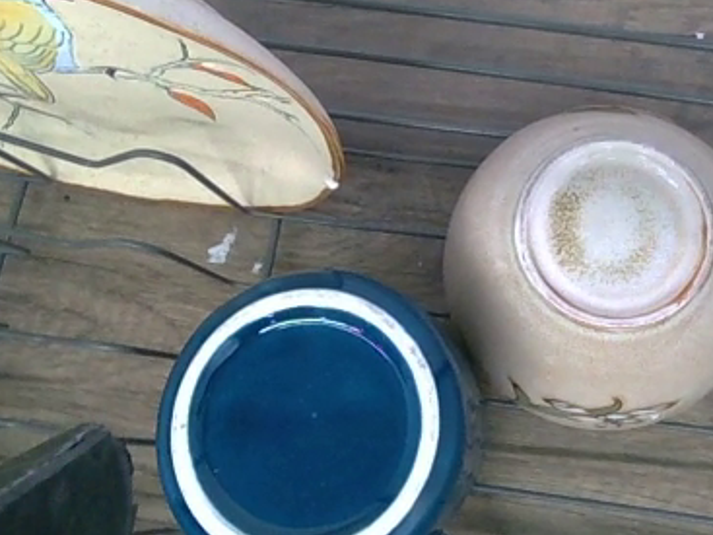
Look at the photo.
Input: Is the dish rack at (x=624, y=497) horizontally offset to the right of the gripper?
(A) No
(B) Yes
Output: B
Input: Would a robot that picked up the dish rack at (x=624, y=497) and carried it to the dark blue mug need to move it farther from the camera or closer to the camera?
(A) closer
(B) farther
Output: A
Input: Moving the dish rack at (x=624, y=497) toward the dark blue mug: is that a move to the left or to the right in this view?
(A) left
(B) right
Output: A
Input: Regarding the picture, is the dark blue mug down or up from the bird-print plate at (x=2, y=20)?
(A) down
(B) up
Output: A
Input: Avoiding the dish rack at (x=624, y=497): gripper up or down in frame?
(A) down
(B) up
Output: B
